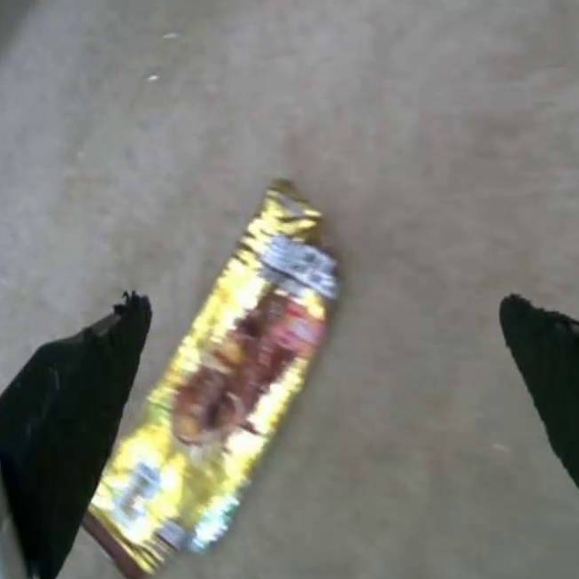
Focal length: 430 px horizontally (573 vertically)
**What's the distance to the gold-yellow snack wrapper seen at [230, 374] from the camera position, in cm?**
about 26 centimetres

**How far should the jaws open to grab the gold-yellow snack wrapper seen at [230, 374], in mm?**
about 76 millimetres

